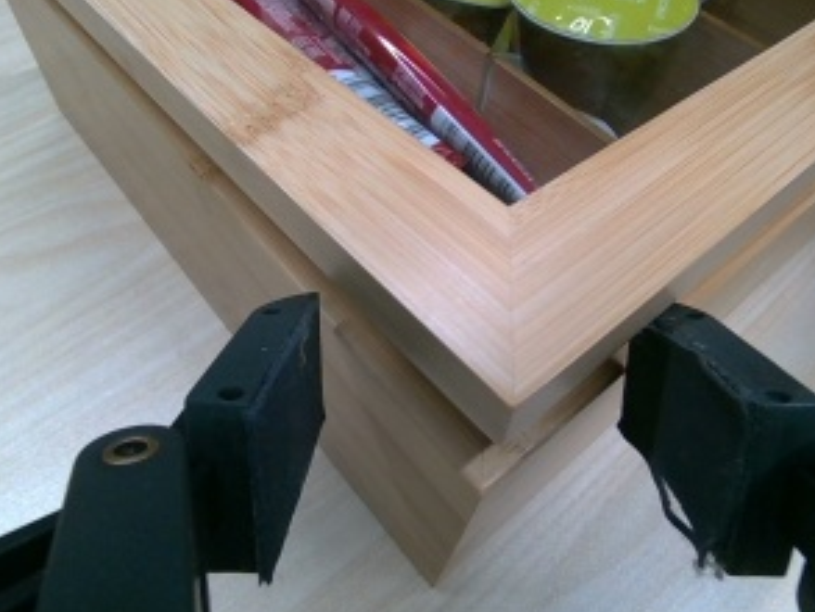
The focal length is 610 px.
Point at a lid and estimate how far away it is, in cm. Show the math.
Location: (607, 12)
Opposite edges: (524, 11), (696, 11)
Apparent span = 696 - 524 = 172 px
Physical span ≈ 4.7 cm
Distance from the camera = focal length × physical span / apparent span = 610 × 4.7 / 172 = 16.7 cm
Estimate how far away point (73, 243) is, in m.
0.203
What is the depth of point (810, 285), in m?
0.219
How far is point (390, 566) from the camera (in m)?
0.153
